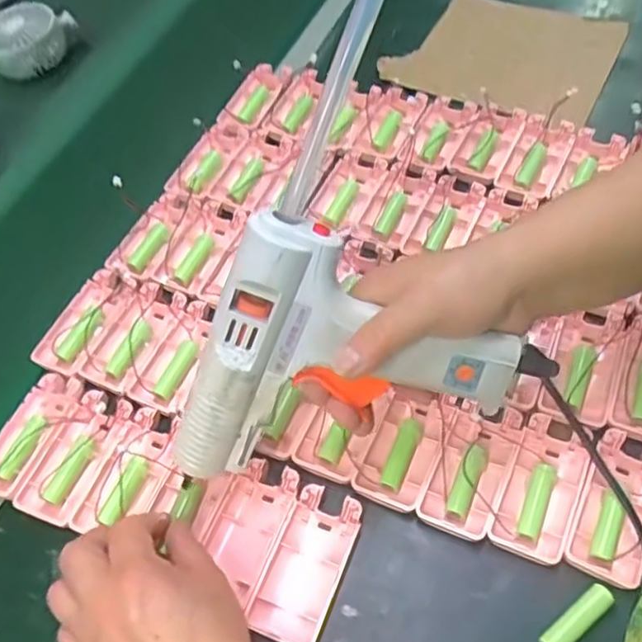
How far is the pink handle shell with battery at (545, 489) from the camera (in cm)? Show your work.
Endpoints: (565, 423), (520, 556)
Physical size ≈ 9.0 cm
Size in the image = √((565 - 520)² + (556 - 423)²) = 140 px
Focal length ≈ 650 px
Distance = focal length · physical size / size in the image = 650 · 9.0 / 140 = 41.8 cm
